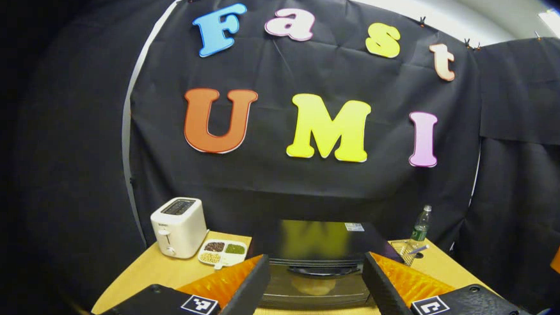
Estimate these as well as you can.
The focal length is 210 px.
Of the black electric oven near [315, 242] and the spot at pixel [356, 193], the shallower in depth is the black electric oven near [315, 242].
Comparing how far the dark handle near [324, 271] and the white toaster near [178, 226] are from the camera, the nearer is the dark handle.
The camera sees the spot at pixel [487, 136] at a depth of 62.0 cm.
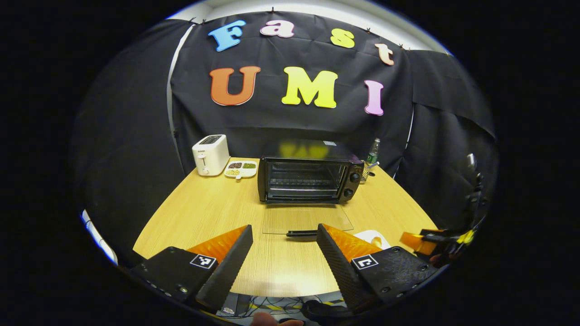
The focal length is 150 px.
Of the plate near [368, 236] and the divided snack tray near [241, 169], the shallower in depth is the plate.
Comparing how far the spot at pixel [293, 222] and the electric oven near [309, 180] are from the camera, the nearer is the spot at pixel [293, 222].
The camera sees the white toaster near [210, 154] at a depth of 52.1 cm.
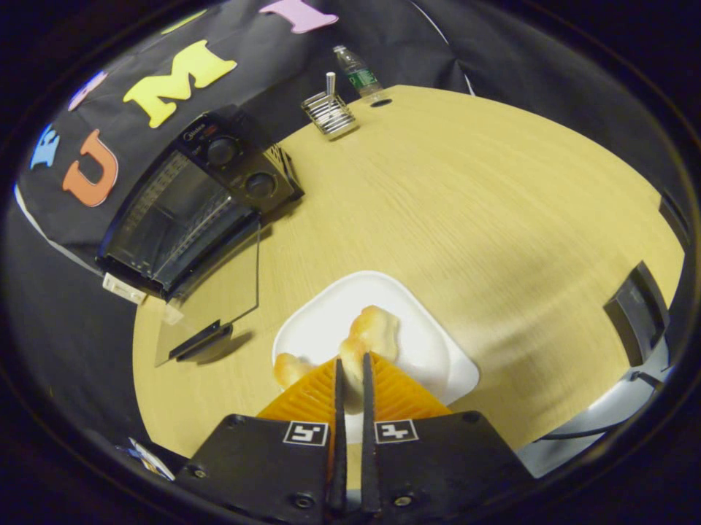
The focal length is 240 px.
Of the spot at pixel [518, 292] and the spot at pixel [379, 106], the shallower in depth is the spot at pixel [518, 292].
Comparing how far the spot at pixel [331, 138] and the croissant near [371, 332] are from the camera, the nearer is the croissant near [371, 332].
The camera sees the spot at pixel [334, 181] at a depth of 29.3 cm.
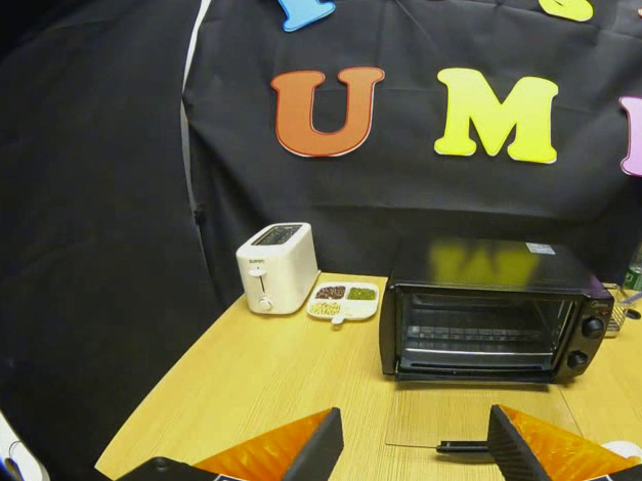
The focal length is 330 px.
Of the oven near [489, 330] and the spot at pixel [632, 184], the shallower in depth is the oven near [489, 330].
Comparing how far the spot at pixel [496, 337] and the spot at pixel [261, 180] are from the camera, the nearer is the spot at pixel [496, 337].
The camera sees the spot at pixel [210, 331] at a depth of 61.0 cm.
